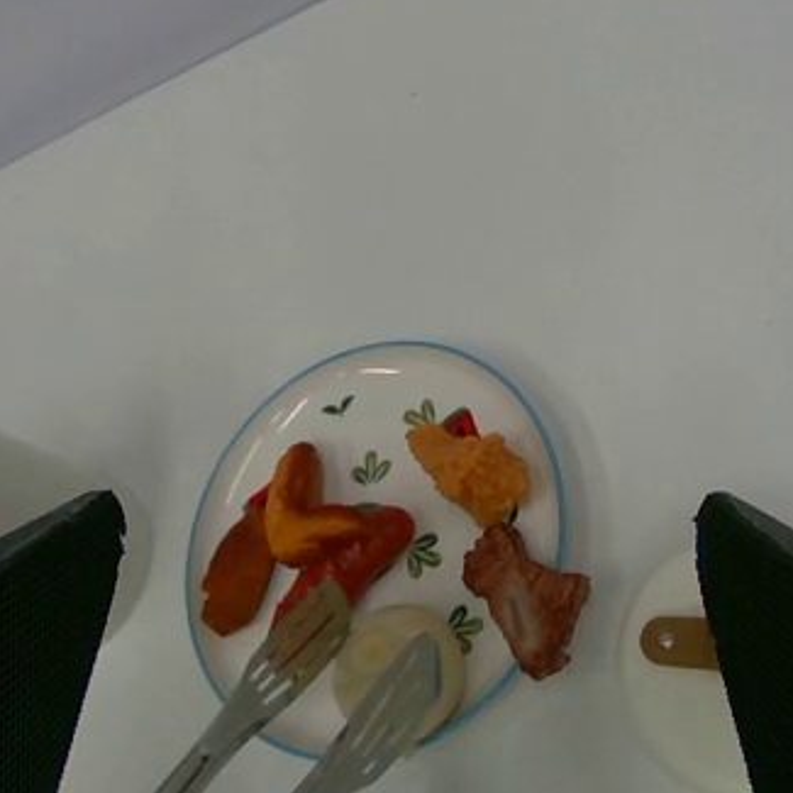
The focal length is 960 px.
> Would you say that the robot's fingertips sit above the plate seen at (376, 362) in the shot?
No
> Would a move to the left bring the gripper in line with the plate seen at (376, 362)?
Yes
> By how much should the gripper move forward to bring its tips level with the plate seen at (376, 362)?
Approx. 251 mm
